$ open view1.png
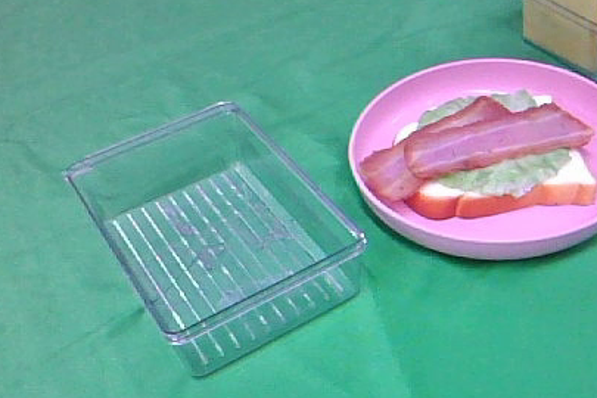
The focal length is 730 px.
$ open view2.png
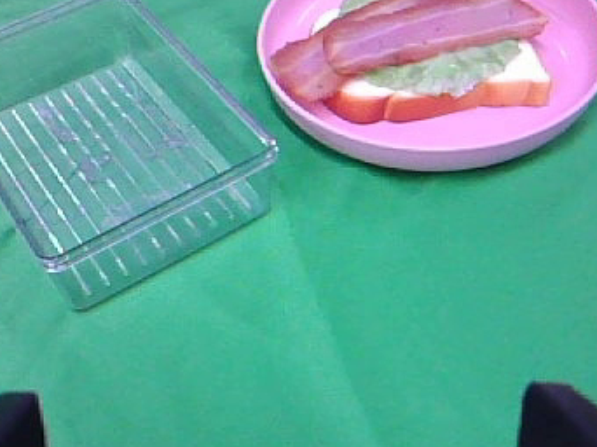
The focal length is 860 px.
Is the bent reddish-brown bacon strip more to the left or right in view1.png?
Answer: right
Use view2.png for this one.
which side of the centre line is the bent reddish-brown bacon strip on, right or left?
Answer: right
